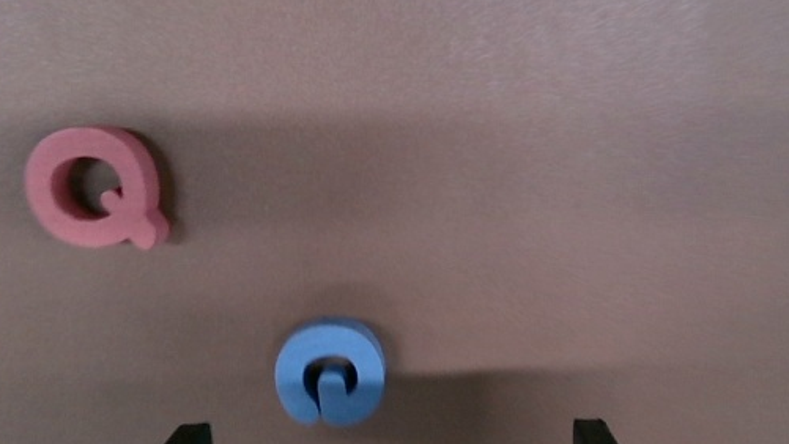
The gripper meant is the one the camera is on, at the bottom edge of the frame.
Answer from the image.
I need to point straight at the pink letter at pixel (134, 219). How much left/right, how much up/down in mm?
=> left: 68 mm and up: 57 mm
